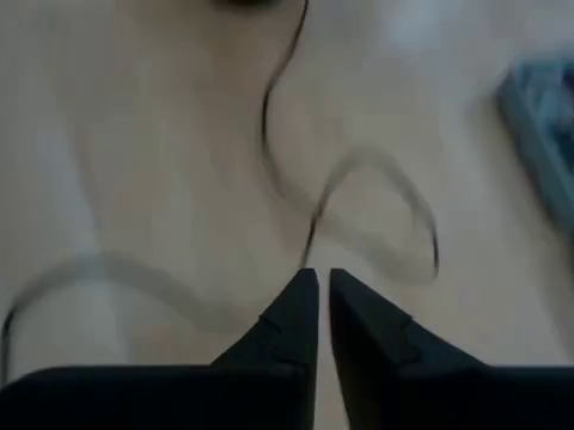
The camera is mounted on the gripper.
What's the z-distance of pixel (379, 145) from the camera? Approx. 24.1 cm.
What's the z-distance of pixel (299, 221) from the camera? Approx. 21.3 cm.
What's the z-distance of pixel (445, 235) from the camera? Approx. 23.1 cm.
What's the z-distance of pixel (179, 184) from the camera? Approx. 20.3 cm.
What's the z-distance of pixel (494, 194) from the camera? Approx. 25.0 cm.
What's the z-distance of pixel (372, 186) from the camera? Approx. 23.0 cm.
